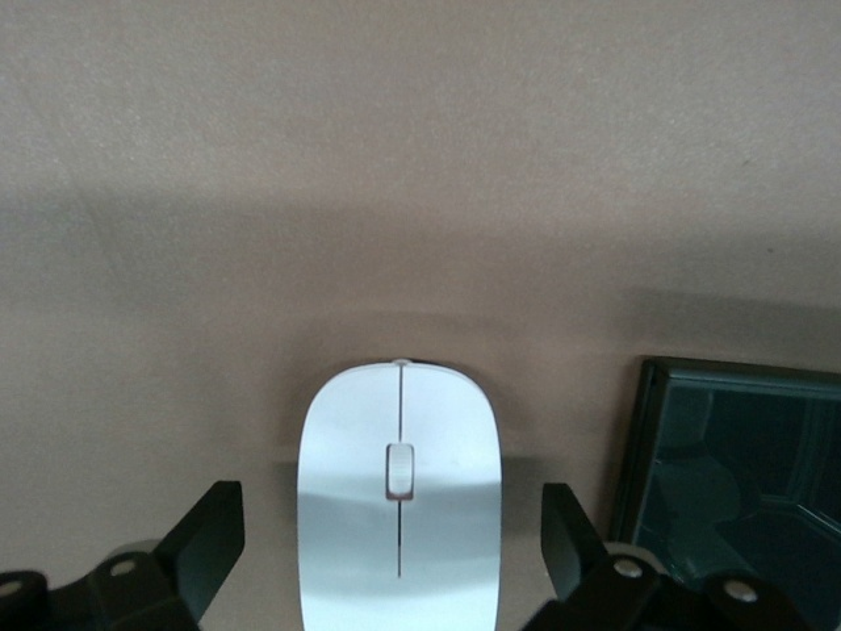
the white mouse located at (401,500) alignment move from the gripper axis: 0.4 cm right and 1.8 cm up
